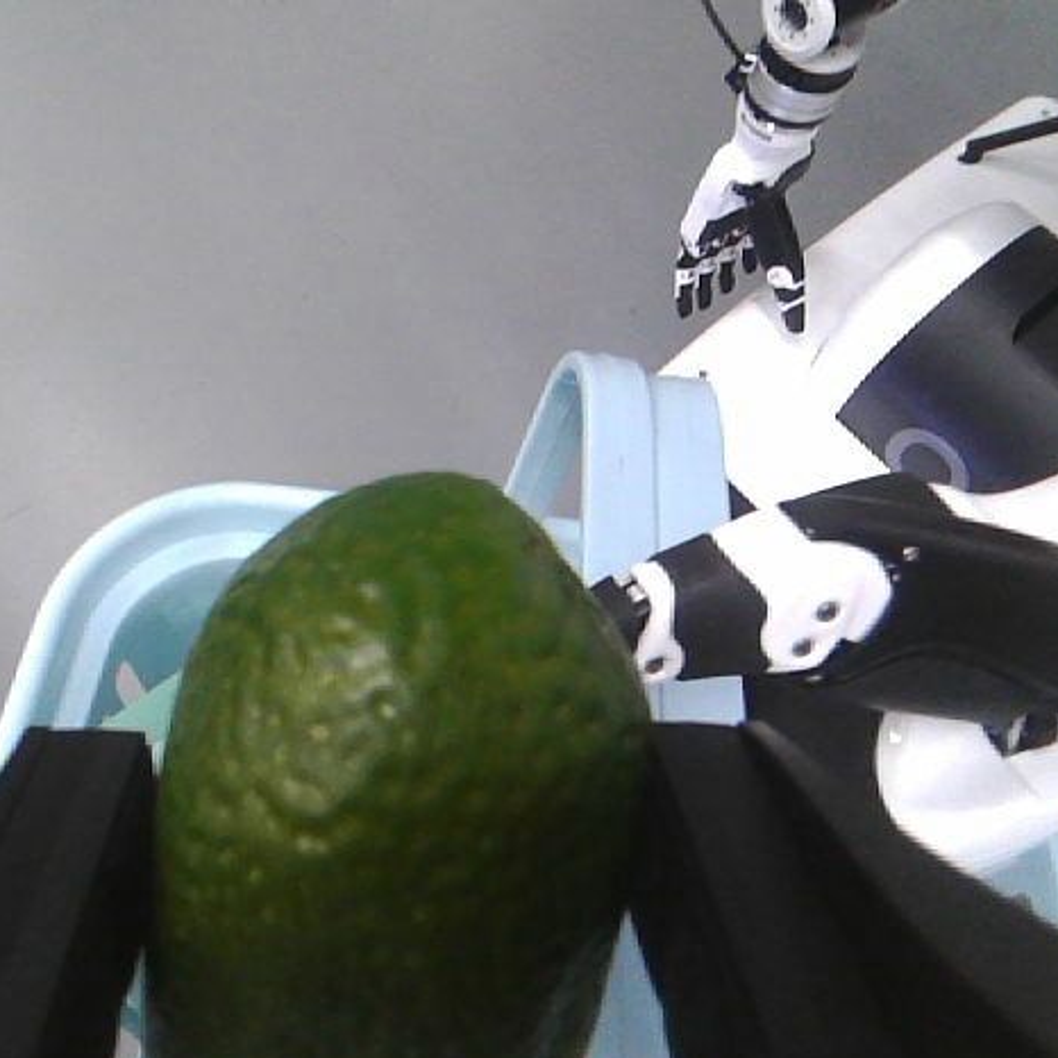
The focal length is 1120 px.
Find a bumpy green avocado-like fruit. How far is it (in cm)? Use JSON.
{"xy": [405, 754], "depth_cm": 10.0}
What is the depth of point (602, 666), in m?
0.113
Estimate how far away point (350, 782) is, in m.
0.100
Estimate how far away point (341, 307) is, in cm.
124.3
